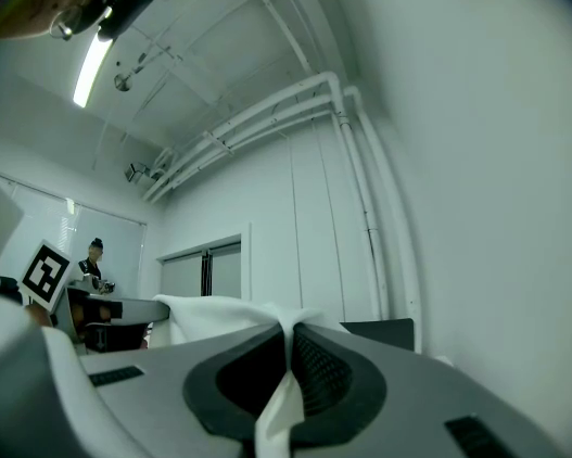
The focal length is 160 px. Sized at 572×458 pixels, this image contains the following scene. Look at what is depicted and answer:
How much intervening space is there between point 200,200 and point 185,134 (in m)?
1.179

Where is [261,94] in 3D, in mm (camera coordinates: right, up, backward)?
(-329, 1696, -1780)

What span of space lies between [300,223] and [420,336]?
110.6 cm

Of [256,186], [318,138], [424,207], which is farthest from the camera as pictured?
[256,186]

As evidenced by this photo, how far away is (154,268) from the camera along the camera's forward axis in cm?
234.4

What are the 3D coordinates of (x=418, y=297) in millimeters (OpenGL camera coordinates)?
(735, -372, -703)

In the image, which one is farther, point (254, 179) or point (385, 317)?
point (254, 179)

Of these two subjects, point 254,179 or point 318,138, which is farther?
point 254,179

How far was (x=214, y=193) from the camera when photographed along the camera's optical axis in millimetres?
1985

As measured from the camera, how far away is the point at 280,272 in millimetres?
1249

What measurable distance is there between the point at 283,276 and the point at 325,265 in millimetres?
336

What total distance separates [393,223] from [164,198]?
352.6 cm

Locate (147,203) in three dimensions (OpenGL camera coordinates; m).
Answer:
(-2.470, 0.496, -2.458)

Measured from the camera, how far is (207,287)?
181.6 cm

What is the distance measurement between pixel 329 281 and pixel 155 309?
1.041m

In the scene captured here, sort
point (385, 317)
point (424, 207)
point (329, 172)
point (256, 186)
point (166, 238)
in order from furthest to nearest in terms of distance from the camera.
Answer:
1. point (166, 238)
2. point (256, 186)
3. point (329, 172)
4. point (424, 207)
5. point (385, 317)

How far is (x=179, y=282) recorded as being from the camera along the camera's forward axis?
2092 millimetres

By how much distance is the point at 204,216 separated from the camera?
6.426ft

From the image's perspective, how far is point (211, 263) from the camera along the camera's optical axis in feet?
6.302

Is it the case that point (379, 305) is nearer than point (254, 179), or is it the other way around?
point (379, 305)

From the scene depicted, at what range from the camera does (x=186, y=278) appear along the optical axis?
2.033 meters

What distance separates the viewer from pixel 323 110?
1.419 metres

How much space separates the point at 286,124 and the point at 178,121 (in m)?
1.770
